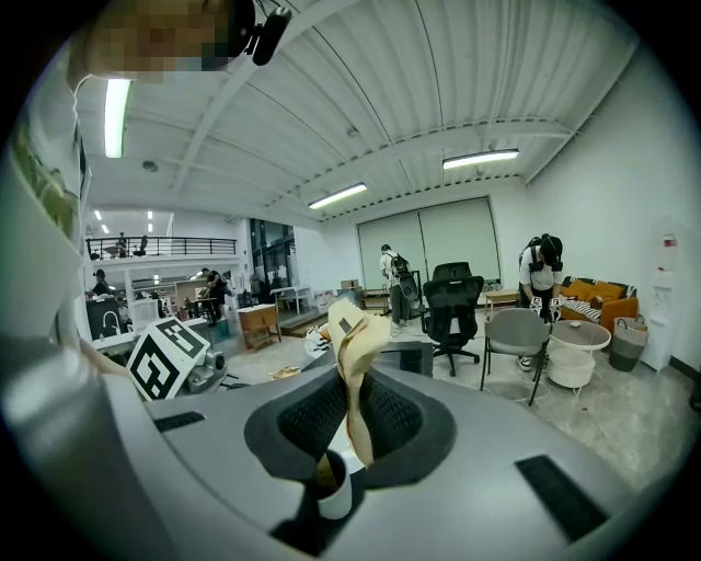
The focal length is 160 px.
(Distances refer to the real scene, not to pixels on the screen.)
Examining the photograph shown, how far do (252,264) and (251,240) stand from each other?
3.063ft

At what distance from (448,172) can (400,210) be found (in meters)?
1.534

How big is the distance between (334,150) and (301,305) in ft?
14.351

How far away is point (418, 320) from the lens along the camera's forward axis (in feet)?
11.266

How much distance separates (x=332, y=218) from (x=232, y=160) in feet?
11.334

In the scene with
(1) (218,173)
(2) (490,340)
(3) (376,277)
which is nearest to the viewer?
(2) (490,340)

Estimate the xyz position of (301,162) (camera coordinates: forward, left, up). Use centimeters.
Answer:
(225.2, 85.0, 197.2)

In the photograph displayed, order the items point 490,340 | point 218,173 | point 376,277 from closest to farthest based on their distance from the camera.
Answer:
point 490,340 → point 218,173 → point 376,277

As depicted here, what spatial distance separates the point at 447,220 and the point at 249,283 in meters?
6.786

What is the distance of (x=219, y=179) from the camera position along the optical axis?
201.7 centimetres

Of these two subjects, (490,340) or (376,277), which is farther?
(376,277)

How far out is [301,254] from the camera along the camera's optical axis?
5705 millimetres

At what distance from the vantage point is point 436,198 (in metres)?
3.656

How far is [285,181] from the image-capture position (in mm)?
2658

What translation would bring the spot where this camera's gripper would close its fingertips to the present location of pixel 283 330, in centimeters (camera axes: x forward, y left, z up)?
(352.4, 165.9, -99.9)

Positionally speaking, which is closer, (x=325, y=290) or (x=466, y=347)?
(x=466, y=347)

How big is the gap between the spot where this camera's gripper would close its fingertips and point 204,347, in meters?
0.190

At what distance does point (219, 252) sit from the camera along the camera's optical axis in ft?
18.805

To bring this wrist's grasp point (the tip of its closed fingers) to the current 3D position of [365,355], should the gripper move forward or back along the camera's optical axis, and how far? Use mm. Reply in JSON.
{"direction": "back", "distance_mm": 21}

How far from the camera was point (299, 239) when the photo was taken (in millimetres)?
5704

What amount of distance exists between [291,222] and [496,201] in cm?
524.3

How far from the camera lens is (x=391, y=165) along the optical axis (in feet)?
8.681

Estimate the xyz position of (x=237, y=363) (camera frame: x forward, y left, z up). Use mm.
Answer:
(2320, 1989, -1320)

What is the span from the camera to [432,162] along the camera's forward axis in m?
2.546

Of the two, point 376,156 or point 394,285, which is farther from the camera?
point 394,285

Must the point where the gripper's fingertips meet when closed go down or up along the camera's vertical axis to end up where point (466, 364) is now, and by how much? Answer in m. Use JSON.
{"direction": "down", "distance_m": 0.862}

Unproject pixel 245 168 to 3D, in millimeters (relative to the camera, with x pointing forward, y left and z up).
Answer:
(2001, 1695, 1827)
